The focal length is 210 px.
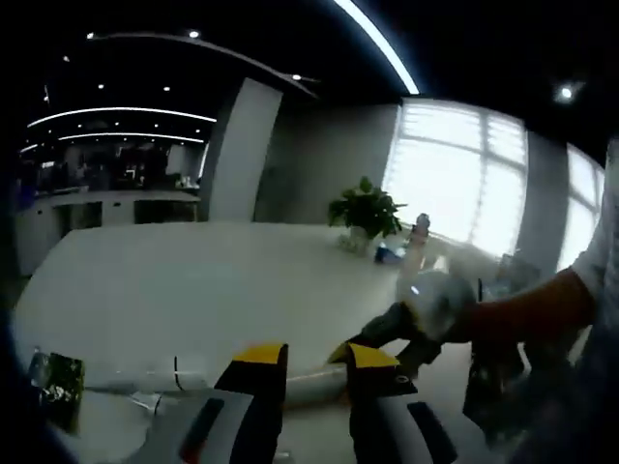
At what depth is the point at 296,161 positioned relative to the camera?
2939mm

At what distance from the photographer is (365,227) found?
943 millimetres

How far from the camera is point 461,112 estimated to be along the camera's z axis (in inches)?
58.15

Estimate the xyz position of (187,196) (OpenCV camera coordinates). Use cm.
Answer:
(-154.3, -64.5, 198.7)

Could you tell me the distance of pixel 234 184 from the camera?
244.2 cm

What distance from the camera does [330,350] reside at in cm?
30.2

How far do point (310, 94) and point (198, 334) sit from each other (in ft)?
10.061

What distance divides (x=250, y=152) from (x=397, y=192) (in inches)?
76.33

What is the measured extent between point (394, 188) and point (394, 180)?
0.308 feet

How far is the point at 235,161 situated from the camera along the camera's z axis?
232.4cm

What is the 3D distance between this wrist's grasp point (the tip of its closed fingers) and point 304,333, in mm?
228

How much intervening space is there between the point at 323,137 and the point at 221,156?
1.424m

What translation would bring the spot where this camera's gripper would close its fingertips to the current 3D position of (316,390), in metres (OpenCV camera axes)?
(0.001, 0.107, 0.070)

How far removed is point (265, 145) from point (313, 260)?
245.5 centimetres

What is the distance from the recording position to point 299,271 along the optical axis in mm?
603

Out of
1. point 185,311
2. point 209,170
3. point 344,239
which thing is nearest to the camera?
point 185,311

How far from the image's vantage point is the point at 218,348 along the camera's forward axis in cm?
24.7

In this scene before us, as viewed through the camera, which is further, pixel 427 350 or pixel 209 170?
pixel 209 170

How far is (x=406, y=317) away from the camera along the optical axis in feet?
0.728

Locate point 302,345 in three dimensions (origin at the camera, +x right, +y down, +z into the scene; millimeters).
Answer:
(-26, 150, 301)

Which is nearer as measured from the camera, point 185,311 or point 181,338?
point 181,338

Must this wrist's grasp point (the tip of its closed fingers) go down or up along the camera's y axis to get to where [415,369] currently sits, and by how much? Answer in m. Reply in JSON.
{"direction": "down", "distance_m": 0.077}

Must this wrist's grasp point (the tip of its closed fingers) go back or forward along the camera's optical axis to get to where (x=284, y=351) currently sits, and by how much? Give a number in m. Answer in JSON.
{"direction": "back", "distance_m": 0.022}

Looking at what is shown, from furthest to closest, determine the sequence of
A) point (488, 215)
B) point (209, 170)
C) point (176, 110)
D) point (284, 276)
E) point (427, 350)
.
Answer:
point (176, 110)
point (209, 170)
point (488, 215)
point (284, 276)
point (427, 350)

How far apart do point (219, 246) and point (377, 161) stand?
211.2cm

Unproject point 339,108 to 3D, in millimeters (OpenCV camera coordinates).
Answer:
(308, -2036, 2390)

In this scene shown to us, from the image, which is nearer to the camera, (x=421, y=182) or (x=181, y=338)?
(x=181, y=338)
